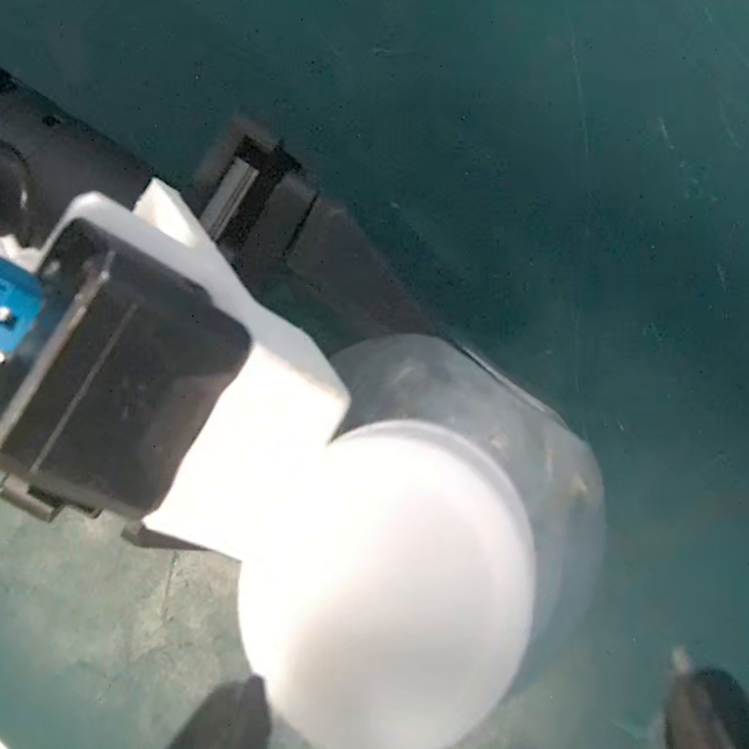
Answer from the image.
The breadth of the white cap @ [388, 592] is about 37 millimeters.
Measured from the camera, the white cap @ [388, 592] is 107 millimeters away.
